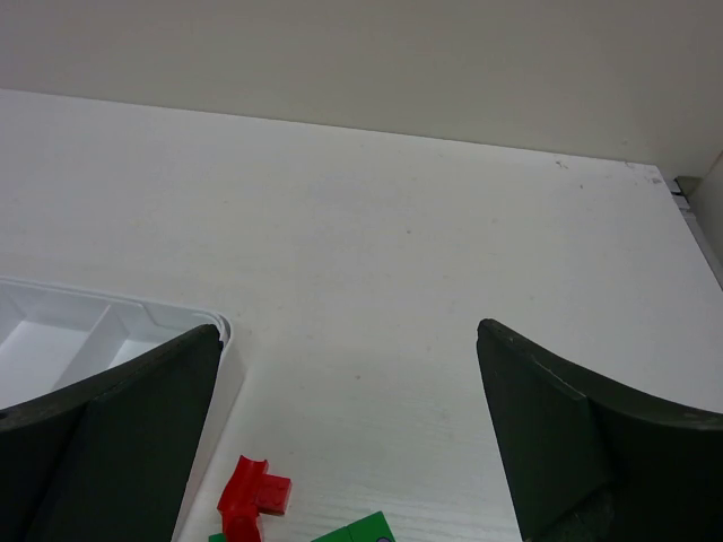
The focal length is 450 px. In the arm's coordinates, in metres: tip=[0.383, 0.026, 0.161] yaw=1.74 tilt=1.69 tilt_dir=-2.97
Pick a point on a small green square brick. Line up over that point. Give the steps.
Small green square brick: at (373, 527)
Going straight down, the gripper lands at: (345, 495)
Error right in the picture ≈ 0.014 m
Error up in the picture ≈ -0.023 m
Picture right, in the arm's axes = (cos(yaw), sin(yaw)) = (cos(1.74), sin(1.74)) = (-0.168, 0.986)
Picture up, in the arm's axes = (-sin(yaw), cos(yaw)) = (-0.986, -0.168)
Move = error right × picture right + error up × picture up = 0.014 × (-0.168, 0.986) + (-0.023) × (-0.986, -0.168) = (0.020, 0.018) m
Goal = tip + move = (0.383, 0.026) + (0.020, 0.018) = (0.403, 0.044) m
Distance to move = √(0.020² + 0.018²) = 0.027 m
Lined up before moving (within 0.02 m)? 0.027 ≥ 0.02, so no
